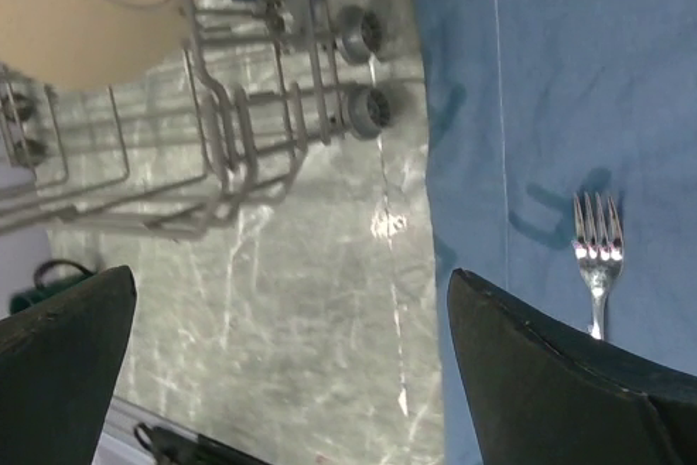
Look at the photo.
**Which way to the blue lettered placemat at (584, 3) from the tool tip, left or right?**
Right.

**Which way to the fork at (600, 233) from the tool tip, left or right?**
Right.

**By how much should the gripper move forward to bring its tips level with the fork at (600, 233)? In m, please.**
0.102 metres forward.

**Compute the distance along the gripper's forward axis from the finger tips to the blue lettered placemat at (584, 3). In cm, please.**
The blue lettered placemat at (584, 3) is 17.6 centimetres ahead.

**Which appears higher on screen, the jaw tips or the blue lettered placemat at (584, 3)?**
In the picture, the blue lettered placemat at (584, 3) appears higher than the jaw tips.

